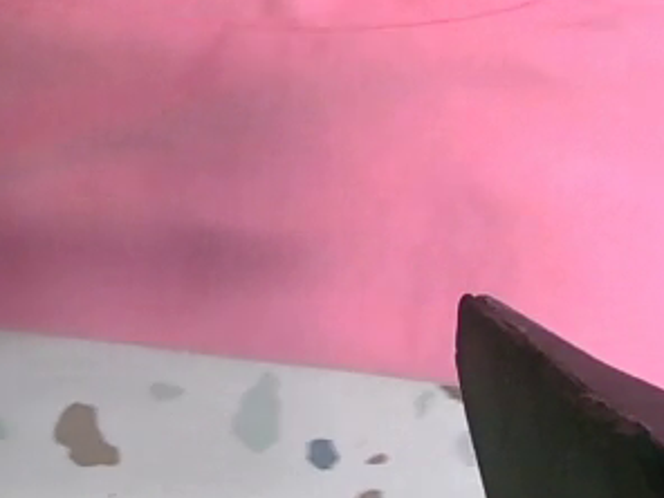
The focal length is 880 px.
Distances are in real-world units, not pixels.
Measure the straight-line distance from point (189, 128) to point (642, 360). Answer: 14.6 cm.
Which one's further back, point (167, 496) or point (642, 360)? Answer: Point (642, 360).
Based on this photo, what's the distance between point (50, 465) and point (294, 294)? Answer: 7.2 cm.
Need depth of point (247, 120) from the camera. Answer: 19.9 cm.
how far away is point (247, 120) from point (167, 496) Answer: 9.7 cm.
Point (294, 294) is how far from the camera? Answer: 21.7 cm.
Estimate the camera's range to point (189, 128). Answer: 19.5 cm.
